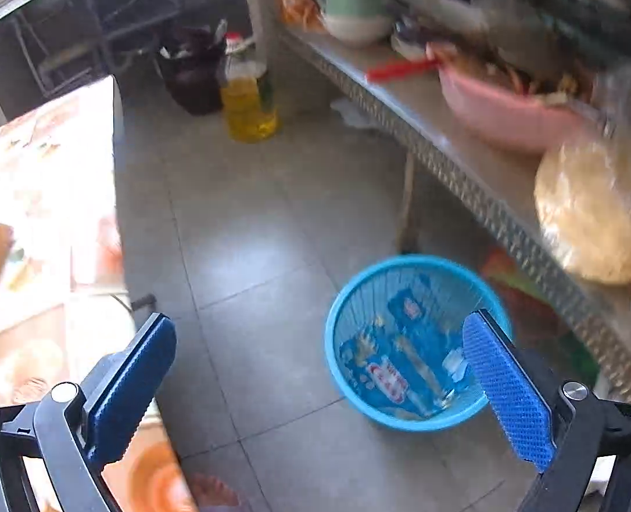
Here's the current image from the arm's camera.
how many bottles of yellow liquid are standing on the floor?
just one
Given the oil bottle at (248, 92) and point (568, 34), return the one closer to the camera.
Point (568, 34).
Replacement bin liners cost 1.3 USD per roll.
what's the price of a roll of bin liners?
1.3 USD per roll
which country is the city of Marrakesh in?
Marrakesh is in Morocco.
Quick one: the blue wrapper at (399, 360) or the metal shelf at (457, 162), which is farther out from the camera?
The blue wrapper.
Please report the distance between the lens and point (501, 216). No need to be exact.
370 millimeters.
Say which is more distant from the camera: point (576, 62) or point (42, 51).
Point (42, 51).
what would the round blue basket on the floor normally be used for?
It's normally used for holding rubbish, like a waste bin.
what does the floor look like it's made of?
grey tiles, probably ceramic
